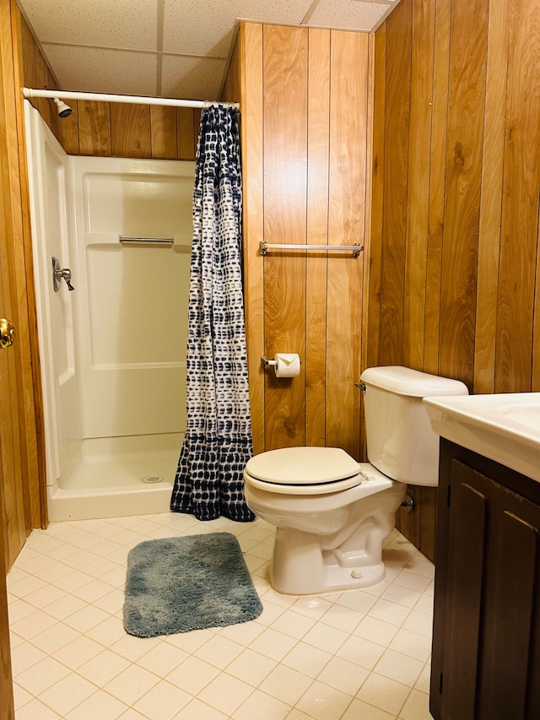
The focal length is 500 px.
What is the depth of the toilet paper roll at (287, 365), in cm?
224.6
